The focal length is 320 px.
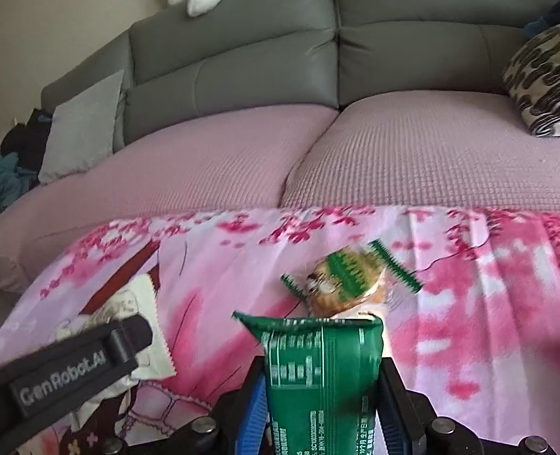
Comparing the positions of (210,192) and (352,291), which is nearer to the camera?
(352,291)

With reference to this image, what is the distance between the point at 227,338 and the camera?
0.648ft

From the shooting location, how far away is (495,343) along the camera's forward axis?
142mm

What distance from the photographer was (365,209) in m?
0.291

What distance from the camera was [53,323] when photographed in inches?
9.83

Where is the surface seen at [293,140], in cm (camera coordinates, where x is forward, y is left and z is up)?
(57.9, -2.2, 16.2)

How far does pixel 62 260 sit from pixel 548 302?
0.513 meters

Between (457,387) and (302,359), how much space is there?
98 millimetres

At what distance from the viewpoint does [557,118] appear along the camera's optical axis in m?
0.303

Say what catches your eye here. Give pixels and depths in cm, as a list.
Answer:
- pale packet [158, 356]: 14.3 cm
- grey sofa [418, 44]: 66.7 cm
- dark green snack packet [321, 382]: 9.3 cm

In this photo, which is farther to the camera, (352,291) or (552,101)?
(552,101)

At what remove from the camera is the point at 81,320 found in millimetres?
238

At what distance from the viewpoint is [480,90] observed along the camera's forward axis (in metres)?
0.630

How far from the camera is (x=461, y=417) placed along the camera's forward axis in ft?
0.378

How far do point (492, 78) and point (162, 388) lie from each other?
868mm

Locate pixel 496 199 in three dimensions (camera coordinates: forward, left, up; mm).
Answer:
(267, -213, 37)

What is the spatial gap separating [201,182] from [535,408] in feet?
1.499

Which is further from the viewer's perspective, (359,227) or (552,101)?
(552,101)
